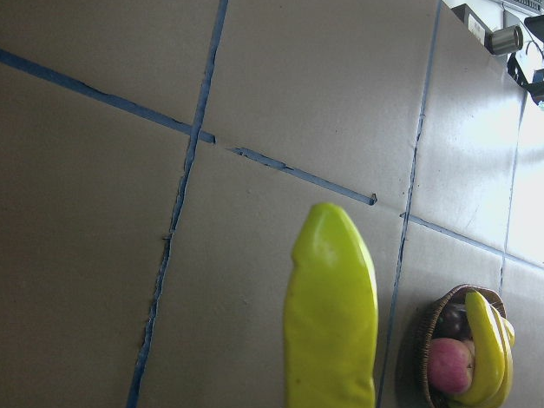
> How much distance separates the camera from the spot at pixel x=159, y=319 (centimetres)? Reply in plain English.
The camera's distance to the spot at pixel x=159, y=319 comes out to 39.2 centimeters.
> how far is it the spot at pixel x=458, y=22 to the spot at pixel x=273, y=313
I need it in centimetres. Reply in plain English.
From the spot at pixel x=458, y=22 to the spot at pixel x=273, y=313 it is 65.4 centimeters.
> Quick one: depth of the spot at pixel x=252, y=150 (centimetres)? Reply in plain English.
The z-distance from the camera to the spot at pixel x=252, y=150 is 46.1 centimeters.
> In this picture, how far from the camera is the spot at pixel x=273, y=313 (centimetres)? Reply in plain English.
The spot at pixel x=273, y=313 appears at a camera distance of 48.3 centimeters.
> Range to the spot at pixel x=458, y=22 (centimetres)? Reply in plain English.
The spot at pixel x=458, y=22 sits 76.2 centimeters from the camera.
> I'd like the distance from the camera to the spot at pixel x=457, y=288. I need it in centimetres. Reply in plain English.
From the look of it, the spot at pixel x=457, y=288 is 67.5 centimeters from the camera.
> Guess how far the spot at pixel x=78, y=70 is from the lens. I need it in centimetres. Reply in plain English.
The camera sees the spot at pixel x=78, y=70 at a depth of 34.5 centimeters.
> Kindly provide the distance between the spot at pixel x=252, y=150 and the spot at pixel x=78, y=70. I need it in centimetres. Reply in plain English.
The actual distance between the spot at pixel x=252, y=150 and the spot at pixel x=78, y=70 is close to 19.1 centimeters.
